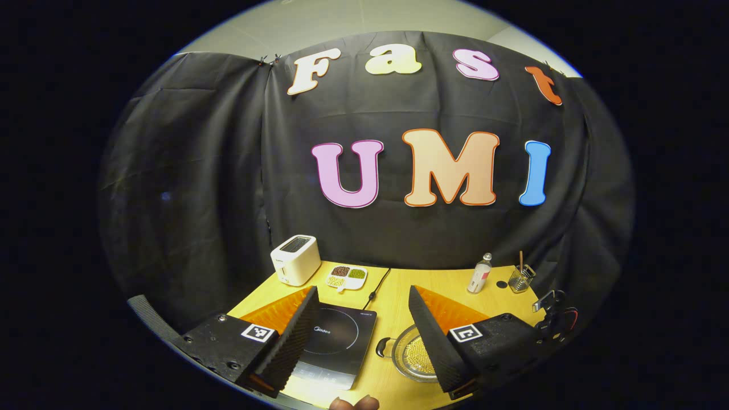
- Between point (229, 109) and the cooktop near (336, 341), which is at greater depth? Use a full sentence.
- Depth comparison of point (229, 109) and the cooktop near (336, 341): the farther is point (229, 109).
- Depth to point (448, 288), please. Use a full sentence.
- From where the picture was taken, point (448, 288) is about 0.580 metres away.
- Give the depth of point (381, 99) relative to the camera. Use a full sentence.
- The distance from the camera to point (381, 99) is 0.545 metres.
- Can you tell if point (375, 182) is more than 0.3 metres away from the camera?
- yes
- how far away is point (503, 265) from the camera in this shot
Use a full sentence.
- Looking through the camera, point (503, 265) is about 0.635 metres away.
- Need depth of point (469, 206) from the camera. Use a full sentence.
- Along the camera's viewing axis, point (469, 206) is 0.592 metres out.
